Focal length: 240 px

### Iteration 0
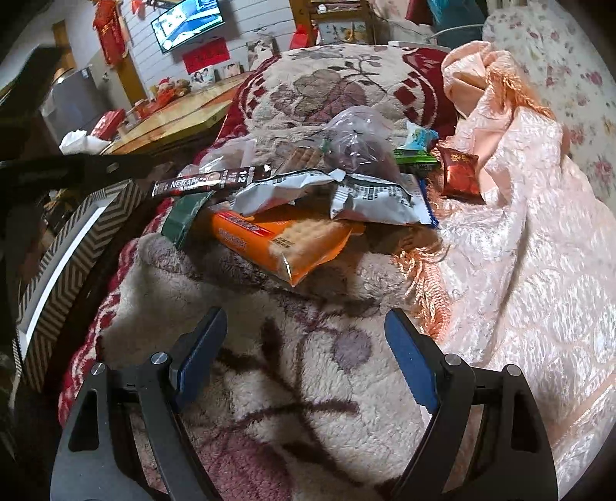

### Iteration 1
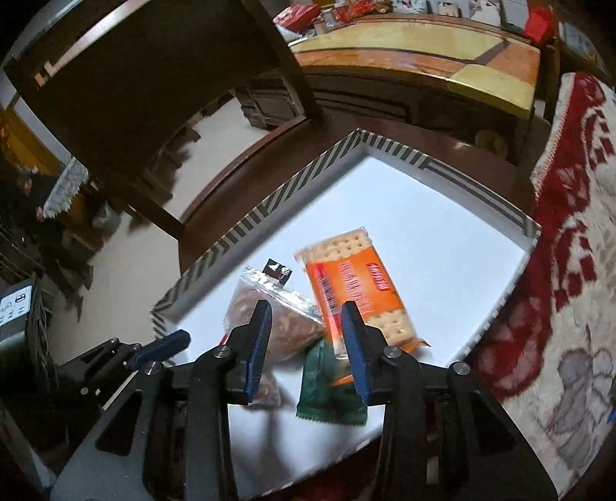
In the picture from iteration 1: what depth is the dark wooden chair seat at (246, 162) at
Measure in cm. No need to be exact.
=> 38

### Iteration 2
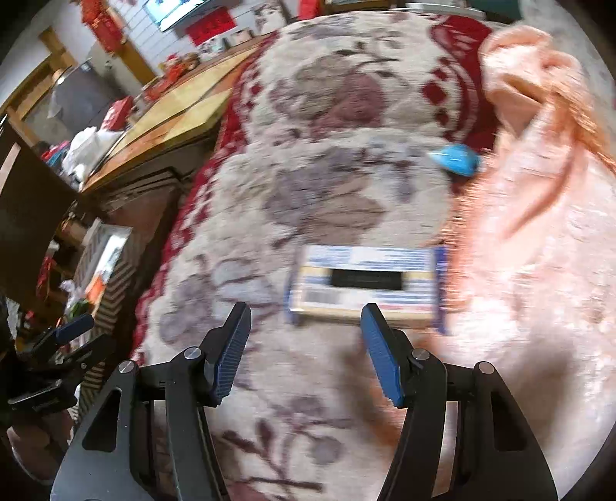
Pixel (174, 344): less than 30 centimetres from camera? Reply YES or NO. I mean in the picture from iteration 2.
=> YES.
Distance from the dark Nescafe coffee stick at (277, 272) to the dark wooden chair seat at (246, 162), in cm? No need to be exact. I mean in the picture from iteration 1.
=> 24
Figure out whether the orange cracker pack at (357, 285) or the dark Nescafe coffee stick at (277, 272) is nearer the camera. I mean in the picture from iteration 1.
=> orange cracker pack
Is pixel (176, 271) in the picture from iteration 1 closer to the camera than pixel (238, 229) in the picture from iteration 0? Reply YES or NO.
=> NO.
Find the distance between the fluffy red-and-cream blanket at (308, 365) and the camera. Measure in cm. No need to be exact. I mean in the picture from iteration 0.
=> 13
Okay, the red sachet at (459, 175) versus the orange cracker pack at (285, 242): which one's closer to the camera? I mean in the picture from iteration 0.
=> orange cracker pack
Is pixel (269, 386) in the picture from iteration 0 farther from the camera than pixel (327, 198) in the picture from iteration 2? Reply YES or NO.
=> NO.
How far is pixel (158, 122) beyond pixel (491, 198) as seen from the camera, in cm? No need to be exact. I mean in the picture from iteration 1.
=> 10
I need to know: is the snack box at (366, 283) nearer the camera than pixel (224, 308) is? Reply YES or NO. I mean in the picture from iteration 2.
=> YES.
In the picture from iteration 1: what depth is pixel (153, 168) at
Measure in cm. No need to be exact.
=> 124
